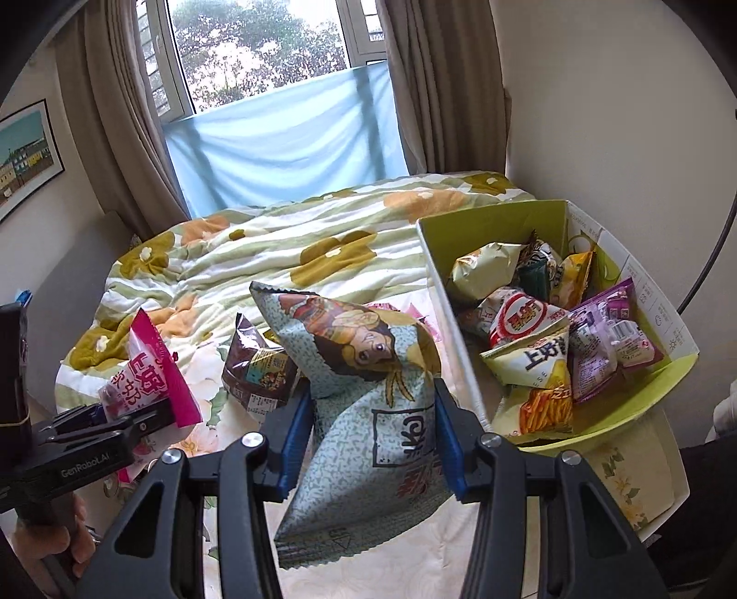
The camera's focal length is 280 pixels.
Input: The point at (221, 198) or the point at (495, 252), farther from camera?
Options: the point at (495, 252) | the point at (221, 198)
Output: the point at (221, 198)
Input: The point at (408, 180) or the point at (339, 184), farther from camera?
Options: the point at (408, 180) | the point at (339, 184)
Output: the point at (339, 184)
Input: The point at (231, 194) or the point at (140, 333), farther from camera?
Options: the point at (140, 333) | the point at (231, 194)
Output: the point at (231, 194)
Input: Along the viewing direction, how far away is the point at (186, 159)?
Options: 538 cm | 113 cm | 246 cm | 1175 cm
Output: 113 cm
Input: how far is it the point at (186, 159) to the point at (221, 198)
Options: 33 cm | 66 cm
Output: 33 cm
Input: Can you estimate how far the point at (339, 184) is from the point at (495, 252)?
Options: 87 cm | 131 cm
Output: 131 cm
